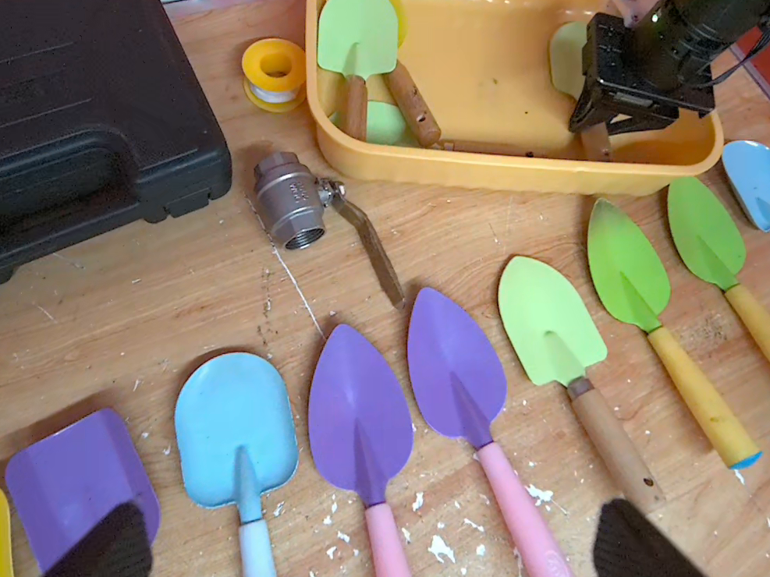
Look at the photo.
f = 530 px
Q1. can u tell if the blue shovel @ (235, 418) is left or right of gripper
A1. Hmm, left.

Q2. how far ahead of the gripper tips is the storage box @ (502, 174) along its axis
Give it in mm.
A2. 322 mm or so.

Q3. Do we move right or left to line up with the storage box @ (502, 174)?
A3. Looks like right.

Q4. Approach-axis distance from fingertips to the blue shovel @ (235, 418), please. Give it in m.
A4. Still 0.194 m.

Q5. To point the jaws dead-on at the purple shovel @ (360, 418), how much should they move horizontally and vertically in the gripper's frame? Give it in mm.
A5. It's 5 mm left and 187 mm down in the gripper's frame.

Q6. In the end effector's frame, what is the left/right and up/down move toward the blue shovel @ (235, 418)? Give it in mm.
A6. Aligning the claw with the blue shovel @ (235, 418) in the gripper's frame takes 87 mm left and 171 mm down.

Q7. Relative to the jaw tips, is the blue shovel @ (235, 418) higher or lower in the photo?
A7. In the photo, the blue shovel @ (235, 418) appears higher than the jaw tips.

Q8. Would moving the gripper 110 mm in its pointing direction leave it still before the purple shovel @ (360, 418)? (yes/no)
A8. yes

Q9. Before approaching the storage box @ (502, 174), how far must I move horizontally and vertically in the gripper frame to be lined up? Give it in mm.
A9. To center the storage box @ (502, 174) on the tool axis, the gripper moves 105 mm right and 61 mm down.

